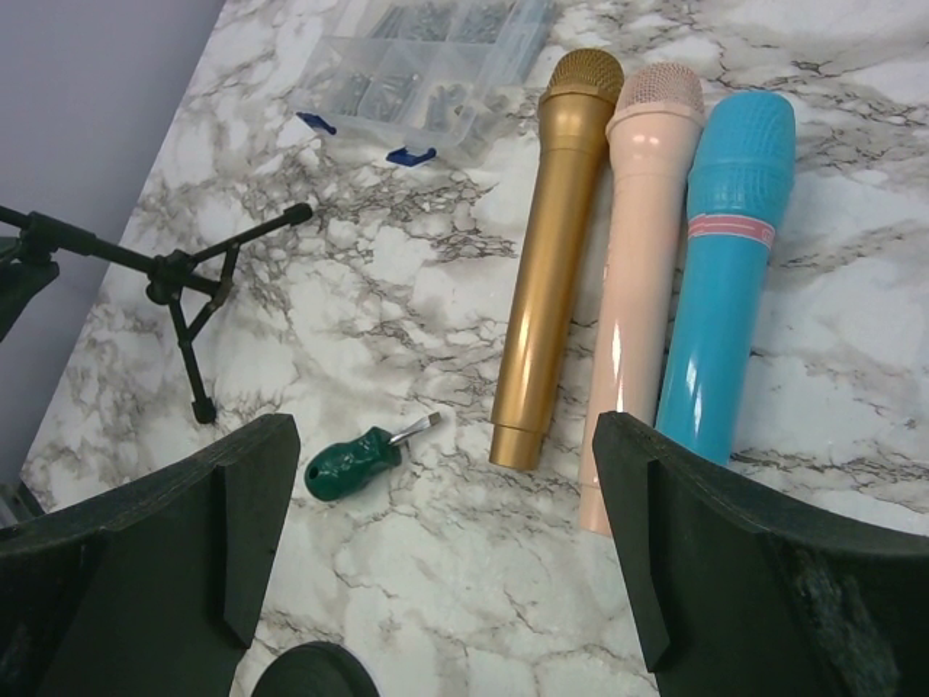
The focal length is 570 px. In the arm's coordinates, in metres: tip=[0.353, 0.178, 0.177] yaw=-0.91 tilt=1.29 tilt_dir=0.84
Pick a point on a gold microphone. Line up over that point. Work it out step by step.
Gold microphone: at (578, 100)
Where the gripper would land: (634, 492)
Gap right in the picture ~ 0.009 m (measured parallel to the ground, though from here the point appears left of the landing spot)
Gap up in the picture ~ 0.199 m
Picture right, in the arm's axes = (cos(yaw), sin(yaw)) = (cos(-0.91), sin(-0.91)) = (0.614, -0.790)
Picture up, in the arm's axes = (-sin(yaw), cos(yaw)) = (0.790, 0.614)
Move = gap right * picture right + gap up * picture up = 0.009 * (0.614, -0.790) + 0.199 * (0.790, 0.614) = (0.163, 0.115) m
Goal = tip + move = (0.353, 0.178) + (0.163, 0.115) = (0.516, 0.293) m
Distance to move = sqrt(0.163**2 + 0.115**2) = 0.199 m
Lined up before moving (within 0.02 m)? 0.199 >= 0.02, so no
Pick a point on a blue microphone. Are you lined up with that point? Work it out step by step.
Blue microphone: at (741, 182)
Where the gripper would land: (634, 492)
Gap right in the picture ~ 0.076 m
Gap up in the picture ~ 0.121 m
Picture right, in the arm's axes = (cos(yaw), sin(yaw)) = (cos(-0.91), sin(-0.91)) = (0.614, -0.790)
Picture up, in the arm's axes = (-sin(yaw), cos(yaw)) = (0.790, 0.614)
Move = gap right * picture right + gap up * picture up = 0.076 * (0.614, -0.790) + 0.121 * (0.790, 0.614) = (0.142, 0.014) m
Goal = tip + move = (0.353, 0.178) + (0.142, 0.014) = (0.495, 0.192) m
Distance to move = sqrt(0.142**2 + 0.014**2) = 0.143 m
Lined up (within 0.02 m)? 0.143 >= 0.02, so no
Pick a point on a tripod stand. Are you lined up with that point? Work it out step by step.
Tripod stand: at (26, 267)
Where the gripper would land: (634, 492)
Gap right in the picture ~ -0.358 m
Gap up in the picture ~ 0.164 m
Picture right, in the arm's axes = (cos(yaw), sin(yaw)) = (cos(-0.91), sin(-0.91)) = (0.614, -0.790)
Picture up, in the arm's axes = (-sin(yaw), cos(yaw)) = (0.790, 0.614)
Move = gap right * picture right + gap up * picture up = -0.358 * (0.614, -0.790) + 0.164 * (0.790, 0.614) = (-0.090, 0.384) m
Goal = tip + move = (0.353, 0.178) + (-0.090, 0.384) = (0.263, 0.562) m
Distance to move = sqrt((-0.090)**2 + 0.384**2) = 0.394 m
Lined up (within 0.02 m)? 0.394 >= 0.02, so no
